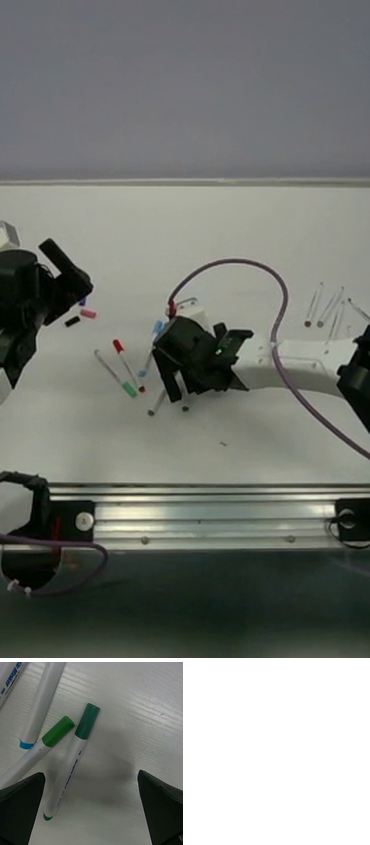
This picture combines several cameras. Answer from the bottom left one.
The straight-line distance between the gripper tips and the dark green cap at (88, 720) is 5 centimetres.
